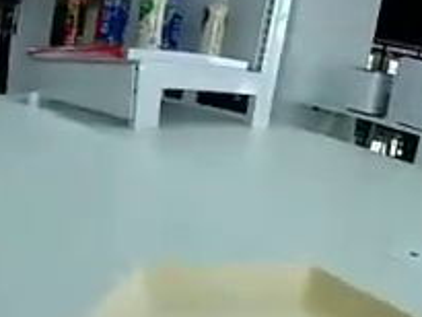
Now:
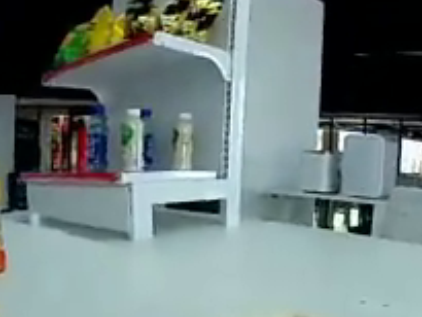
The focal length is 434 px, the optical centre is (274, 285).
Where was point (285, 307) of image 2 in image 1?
[306, 250]
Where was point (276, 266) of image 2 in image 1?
[302, 182]
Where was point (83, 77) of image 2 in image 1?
out of view
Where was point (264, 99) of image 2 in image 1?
[318, 7]
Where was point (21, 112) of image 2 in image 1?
out of view
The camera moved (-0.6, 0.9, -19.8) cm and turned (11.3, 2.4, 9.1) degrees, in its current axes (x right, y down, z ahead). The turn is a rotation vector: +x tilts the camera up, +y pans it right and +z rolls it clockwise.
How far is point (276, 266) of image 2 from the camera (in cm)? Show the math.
Match in image 1: (302, 182)
Lens distortion: small
Without the rotation = (302, 182) rotated by (-11.3, -2.4, -9.1) degrees = (274, 268)
Parallax in x = 274 − 276 = -2 px, too small to triangulate
Estimated depth ≈ 84.3 cm
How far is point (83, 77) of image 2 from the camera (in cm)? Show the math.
Match in image 1: out of view, so can't triangulate
Estimated depth ≈ 126.1 cm
